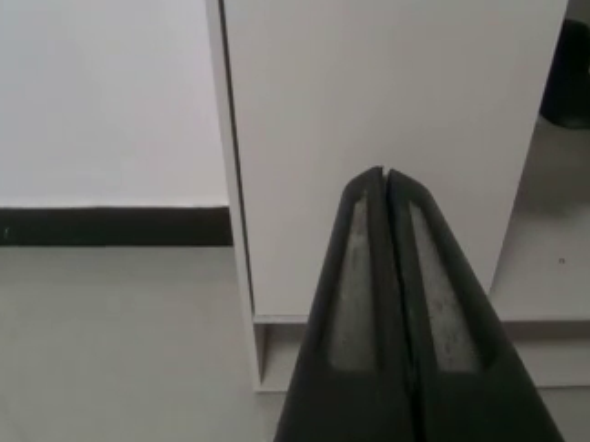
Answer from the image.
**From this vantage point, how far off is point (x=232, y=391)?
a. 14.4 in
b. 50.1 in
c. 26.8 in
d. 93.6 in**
c. 26.8 in

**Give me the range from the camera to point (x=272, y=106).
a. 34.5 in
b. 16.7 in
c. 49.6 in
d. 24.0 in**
b. 16.7 in

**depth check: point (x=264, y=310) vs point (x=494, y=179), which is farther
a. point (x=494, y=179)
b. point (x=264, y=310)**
b. point (x=264, y=310)

